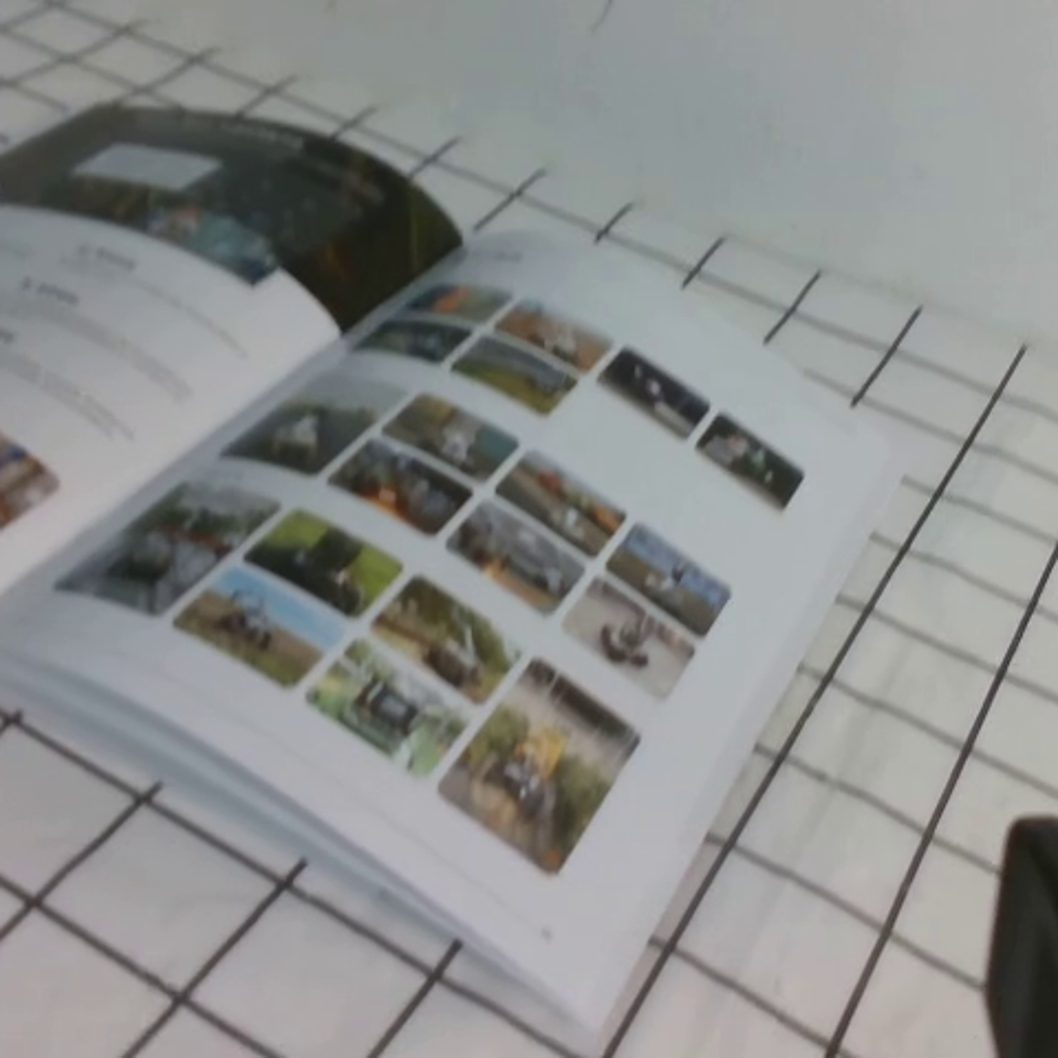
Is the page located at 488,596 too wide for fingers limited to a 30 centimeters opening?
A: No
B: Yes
A: No
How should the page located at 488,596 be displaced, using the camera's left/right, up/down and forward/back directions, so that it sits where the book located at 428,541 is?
Left 1.9 centimeters, up 1.7 centimeters, forward 0.6 centimeters
